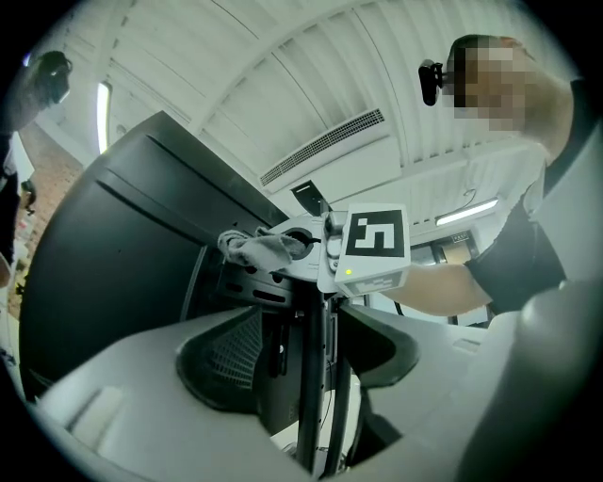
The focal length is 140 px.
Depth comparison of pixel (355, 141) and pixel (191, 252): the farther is pixel (355, 141).
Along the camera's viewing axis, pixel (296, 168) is 53.6 inches out.
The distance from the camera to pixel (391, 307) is 102.5 inches.
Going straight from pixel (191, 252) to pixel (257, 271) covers 5.1 inches.
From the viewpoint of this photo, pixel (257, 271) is 9.7 inches away.
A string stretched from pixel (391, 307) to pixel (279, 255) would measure 137.7 inches.
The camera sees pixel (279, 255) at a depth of 6.1 inches.
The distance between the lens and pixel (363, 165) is 49.9 inches.
